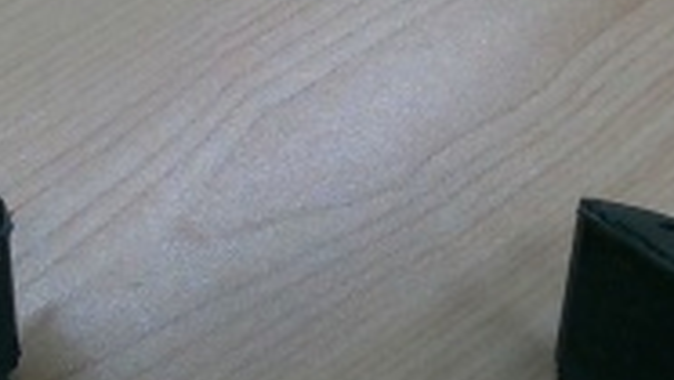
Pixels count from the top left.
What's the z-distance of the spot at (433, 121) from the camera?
12.8 cm
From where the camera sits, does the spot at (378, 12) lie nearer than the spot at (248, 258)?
Nope
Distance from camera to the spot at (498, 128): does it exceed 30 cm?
Nope
